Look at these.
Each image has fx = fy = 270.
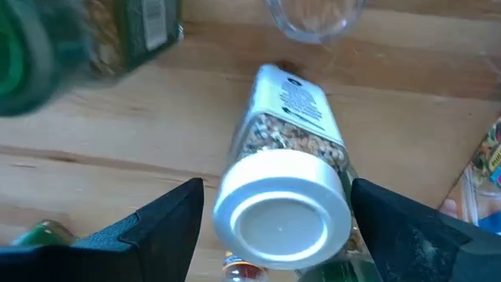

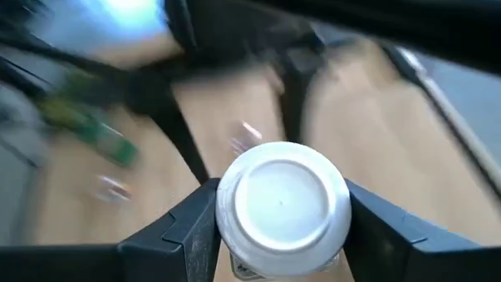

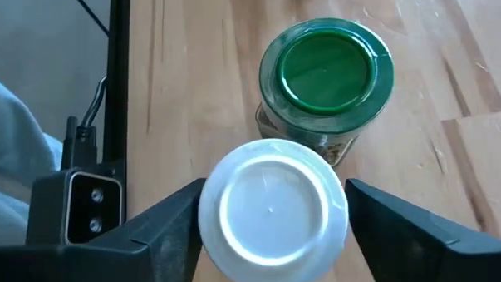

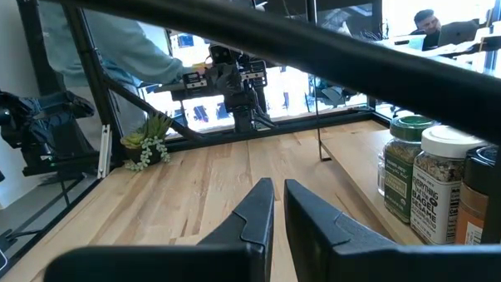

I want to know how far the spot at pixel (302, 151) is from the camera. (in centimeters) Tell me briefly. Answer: Roughly 62.5 centimeters from the viewpoint.
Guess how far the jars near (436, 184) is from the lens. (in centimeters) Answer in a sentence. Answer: The depth is 22.1 centimeters.
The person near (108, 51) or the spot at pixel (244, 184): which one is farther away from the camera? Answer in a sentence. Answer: The person near (108, 51) is further away.
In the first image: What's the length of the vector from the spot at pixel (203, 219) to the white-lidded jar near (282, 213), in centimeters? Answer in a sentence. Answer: They're about 17.5 centimeters apart.
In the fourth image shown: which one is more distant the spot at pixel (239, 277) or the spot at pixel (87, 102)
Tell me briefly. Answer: The spot at pixel (87, 102), I'd say.
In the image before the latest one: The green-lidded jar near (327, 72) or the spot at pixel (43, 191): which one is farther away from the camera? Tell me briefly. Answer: Farther: the spot at pixel (43, 191)
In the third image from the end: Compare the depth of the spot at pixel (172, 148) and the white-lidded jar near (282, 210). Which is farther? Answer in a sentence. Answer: The spot at pixel (172, 148) sits farther back.
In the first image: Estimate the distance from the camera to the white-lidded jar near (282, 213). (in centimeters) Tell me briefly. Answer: Looks like 8.2 centimeters.
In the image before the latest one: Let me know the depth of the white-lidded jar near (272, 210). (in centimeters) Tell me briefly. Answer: Roughly 7.9 centimeters from the viewpoint.
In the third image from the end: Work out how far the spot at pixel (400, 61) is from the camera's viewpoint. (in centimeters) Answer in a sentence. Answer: The spot at pixel (400, 61) sits about 50.1 centimeters away.
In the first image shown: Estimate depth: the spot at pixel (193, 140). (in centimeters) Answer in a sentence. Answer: The spot at pixel (193, 140) sits about 20.0 centimeters away.
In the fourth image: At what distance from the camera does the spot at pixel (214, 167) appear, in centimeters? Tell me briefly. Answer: 62.2 centimeters, roughly.
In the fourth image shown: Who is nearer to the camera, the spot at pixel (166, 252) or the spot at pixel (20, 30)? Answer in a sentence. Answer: The spot at pixel (166, 252) is in front.
